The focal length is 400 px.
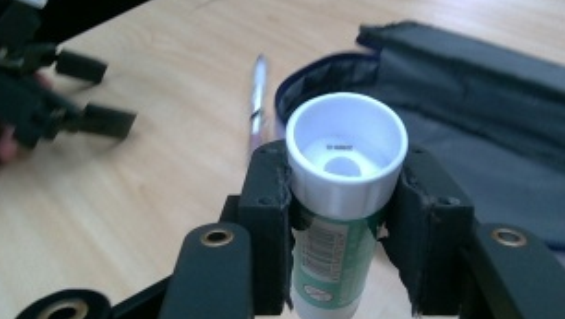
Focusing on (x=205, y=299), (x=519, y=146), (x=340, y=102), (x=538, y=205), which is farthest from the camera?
(x=519, y=146)

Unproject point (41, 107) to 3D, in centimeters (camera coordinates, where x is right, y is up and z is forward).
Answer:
(-16.2, 3.5, 27.8)

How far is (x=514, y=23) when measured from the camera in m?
0.37

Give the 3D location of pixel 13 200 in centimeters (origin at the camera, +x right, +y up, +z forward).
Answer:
(-19.9, -3.0, 30.7)

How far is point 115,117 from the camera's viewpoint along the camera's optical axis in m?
0.31

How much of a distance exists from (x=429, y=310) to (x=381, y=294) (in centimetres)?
14.5

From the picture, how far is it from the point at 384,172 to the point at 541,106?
217mm

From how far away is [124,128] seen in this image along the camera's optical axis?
1.049 ft

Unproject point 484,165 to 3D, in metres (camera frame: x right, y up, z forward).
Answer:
(0.133, -0.004, 0.256)

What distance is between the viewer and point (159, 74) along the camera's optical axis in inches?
15.44

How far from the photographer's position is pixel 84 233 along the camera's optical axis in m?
0.28

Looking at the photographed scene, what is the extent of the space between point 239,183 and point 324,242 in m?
0.19

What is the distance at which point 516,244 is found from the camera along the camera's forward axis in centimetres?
6.8

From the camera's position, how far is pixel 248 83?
363 mm

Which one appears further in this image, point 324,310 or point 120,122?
point 120,122

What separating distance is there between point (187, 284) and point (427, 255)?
0.04 meters

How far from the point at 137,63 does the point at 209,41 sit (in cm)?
7.6

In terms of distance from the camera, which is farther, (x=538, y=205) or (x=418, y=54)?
(x=418, y=54)

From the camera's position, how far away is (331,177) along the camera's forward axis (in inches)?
3.17

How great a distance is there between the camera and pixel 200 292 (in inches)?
2.37

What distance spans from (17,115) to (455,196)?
0.968ft

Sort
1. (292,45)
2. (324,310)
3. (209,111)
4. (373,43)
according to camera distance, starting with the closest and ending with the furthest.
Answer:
1. (324,310)
2. (373,43)
3. (209,111)
4. (292,45)

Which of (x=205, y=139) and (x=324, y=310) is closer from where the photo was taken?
(x=324, y=310)
